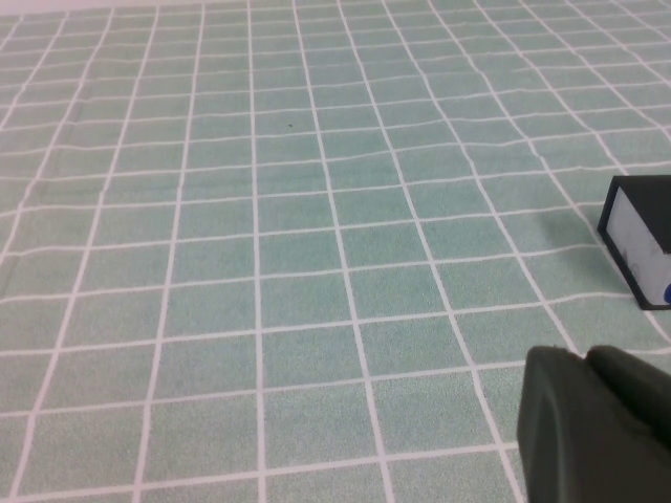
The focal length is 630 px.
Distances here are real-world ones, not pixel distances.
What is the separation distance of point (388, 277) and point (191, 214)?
5.32 inches

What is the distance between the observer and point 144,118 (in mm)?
499

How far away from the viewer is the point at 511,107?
0.489 meters

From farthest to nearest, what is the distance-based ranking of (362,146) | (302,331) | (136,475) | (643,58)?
1. (643,58)
2. (362,146)
3. (302,331)
4. (136,475)

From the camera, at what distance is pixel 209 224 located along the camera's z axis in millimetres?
384

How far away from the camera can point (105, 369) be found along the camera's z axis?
0.975 ft

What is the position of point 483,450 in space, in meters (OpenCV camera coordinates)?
(0.061, 0.076, 0.255)

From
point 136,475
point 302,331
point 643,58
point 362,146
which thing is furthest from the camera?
point 643,58

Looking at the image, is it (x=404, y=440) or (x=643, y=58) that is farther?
(x=643, y=58)

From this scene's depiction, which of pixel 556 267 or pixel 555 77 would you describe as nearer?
pixel 556 267

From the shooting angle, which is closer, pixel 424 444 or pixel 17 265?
pixel 424 444

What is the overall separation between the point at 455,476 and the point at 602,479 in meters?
0.191

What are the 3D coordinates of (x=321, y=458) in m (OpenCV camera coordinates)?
(-0.004, 0.080, 0.255)

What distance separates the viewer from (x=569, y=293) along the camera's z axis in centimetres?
32.4

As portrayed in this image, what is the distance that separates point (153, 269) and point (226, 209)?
6.7 centimetres

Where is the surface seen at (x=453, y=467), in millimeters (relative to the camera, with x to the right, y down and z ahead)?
(48, 82, 250)

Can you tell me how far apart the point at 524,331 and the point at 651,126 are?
0.793 feet

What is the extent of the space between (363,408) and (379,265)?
97 millimetres

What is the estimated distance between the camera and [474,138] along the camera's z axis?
0.453m

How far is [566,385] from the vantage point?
93 millimetres

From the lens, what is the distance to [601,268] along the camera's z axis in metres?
0.338

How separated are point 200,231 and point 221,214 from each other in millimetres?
20

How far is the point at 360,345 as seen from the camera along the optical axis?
302 mm
